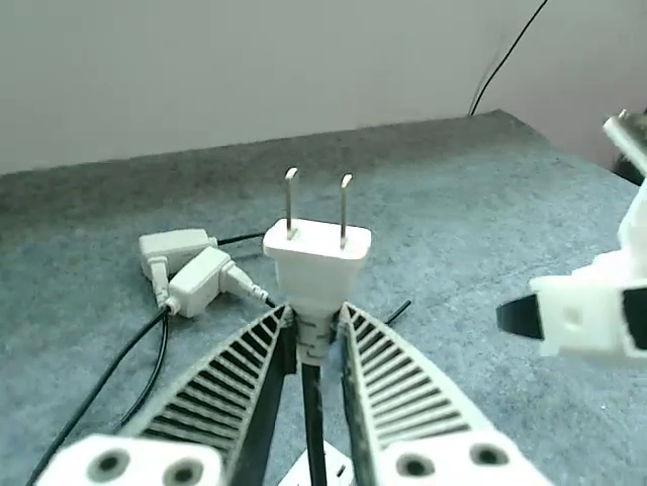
Q1. How far is pixel <276, 331> from where the picture was taken? Reply in plain English.
A1. In camera coordinates, pixel <276, 331> has a depth of 11 centimetres.

Q2. Find the distance between pixel <604, 47> and the camera. Reply in plain English.
A2. The z-distance from the camera to pixel <604, 47> is 83 centimetres.

Q3. Can you tell me which is farther away, pixel <324, 186> or pixel <414, 124>? Reply in plain English.
A3. Of pixel <324, 186> and pixel <414, 124>, the more distant from the viewpoint is pixel <414, 124>.

Q4. Find the depth of pixel <435, 84>. Reply in plain English.
A4. As far as I can tell, pixel <435, 84> is 67 centimetres from the camera.

Q5. Determine whether pixel <322, 290> or pixel <47, 434> is closer to the camera. Reply in plain English.
A5. Between pixel <322, 290> and pixel <47, 434>, the one closer to the camera is pixel <322, 290>.

